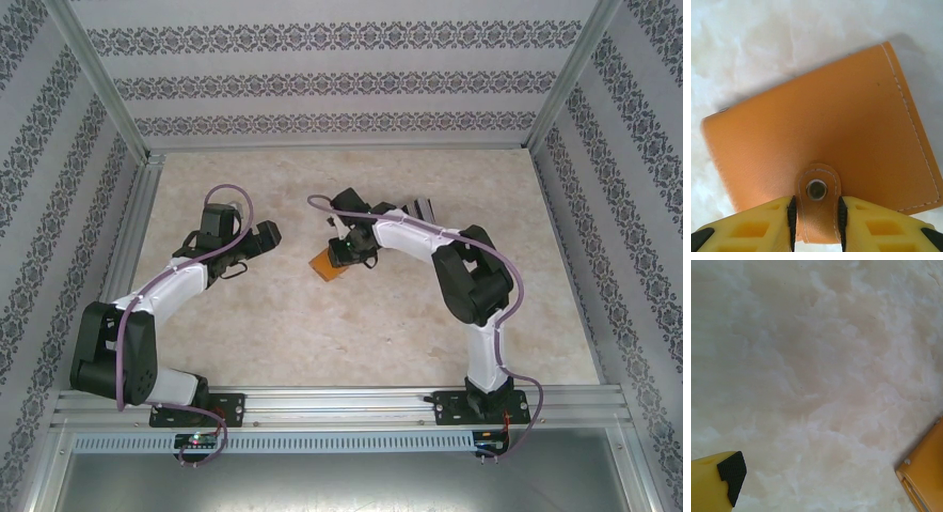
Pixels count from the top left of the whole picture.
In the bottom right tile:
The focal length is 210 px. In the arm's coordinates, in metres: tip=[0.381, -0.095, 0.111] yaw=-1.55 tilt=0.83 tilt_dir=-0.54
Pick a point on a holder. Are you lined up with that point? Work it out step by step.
Holder: at (934, 457)
Where the gripper would land, going straight down: (788, 449)
Offset right in the image ~ 0.161 m
Offset up in the image ~ -0.012 m
Image right, in the arm's axes = (cos(yaw), sin(yaw)) = (cos(-1.55), sin(-1.55)) = (0.021, -1.000)
Image up, in the arm's axes = (-sin(yaw), cos(yaw)) = (1.000, 0.021)
Move = offset right * image right + offset up * image up = 0.161 * (0.021, -1.000) + (-0.012) * (1.000, 0.021) = (-0.009, -0.161) m
New position = tip + move = (0.381, -0.095) + (-0.009, -0.161) = (0.372, -0.256) m
Length of the move = sqrt((-0.009)**2 + (-0.161)**2) = 0.161 m
Lined up (within 0.02 m)? 0.161 >= 0.02, so no
